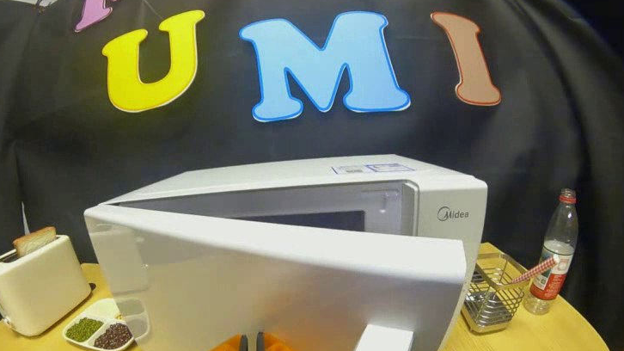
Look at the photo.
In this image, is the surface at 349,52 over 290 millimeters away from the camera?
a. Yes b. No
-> a
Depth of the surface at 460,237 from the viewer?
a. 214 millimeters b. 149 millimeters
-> a
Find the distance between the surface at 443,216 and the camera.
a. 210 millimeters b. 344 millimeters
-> a
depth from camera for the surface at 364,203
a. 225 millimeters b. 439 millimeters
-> a
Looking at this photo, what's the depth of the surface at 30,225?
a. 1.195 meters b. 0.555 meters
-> b
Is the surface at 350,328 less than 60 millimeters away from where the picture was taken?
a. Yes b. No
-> b
